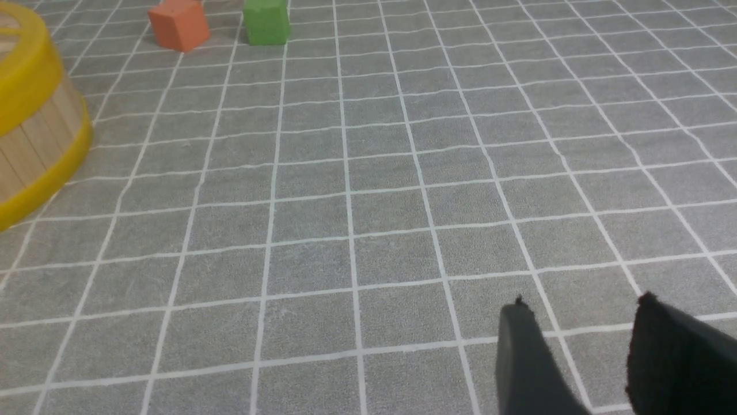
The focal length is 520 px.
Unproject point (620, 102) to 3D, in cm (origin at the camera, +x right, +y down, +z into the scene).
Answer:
(18.5, -8.7, 40.2)

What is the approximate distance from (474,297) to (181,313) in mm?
154

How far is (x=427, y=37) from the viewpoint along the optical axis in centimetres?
50.3

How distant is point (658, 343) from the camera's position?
9.6cm

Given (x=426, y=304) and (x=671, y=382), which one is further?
(x=426, y=304)

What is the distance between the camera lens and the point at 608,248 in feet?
0.963

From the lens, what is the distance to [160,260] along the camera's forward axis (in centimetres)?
30.4

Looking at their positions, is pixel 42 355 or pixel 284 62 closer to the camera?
pixel 42 355

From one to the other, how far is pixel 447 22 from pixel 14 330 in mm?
443

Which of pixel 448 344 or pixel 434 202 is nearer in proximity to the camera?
pixel 448 344

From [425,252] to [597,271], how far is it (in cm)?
9.3

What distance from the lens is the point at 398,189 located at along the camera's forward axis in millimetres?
340

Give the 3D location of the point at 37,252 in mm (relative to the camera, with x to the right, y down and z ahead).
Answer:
(-205, 21, 314)

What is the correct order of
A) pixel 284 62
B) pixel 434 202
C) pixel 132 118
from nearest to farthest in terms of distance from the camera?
1. pixel 434 202
2. pixel 132 118
3. pixel 284 62

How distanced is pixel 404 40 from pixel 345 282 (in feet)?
0.991

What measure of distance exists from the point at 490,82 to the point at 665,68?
14.7cm

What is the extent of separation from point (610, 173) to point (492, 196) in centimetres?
8.1

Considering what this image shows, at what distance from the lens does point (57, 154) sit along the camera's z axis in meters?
0.350

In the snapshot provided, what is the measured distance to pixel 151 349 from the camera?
25.9 cm

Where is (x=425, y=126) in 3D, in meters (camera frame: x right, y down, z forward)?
(0.035, -0.068, 0.392)

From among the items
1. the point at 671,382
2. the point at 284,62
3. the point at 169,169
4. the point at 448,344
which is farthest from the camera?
the point at 284,62

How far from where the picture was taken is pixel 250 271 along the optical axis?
11.57 inches

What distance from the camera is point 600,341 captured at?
0.250 m
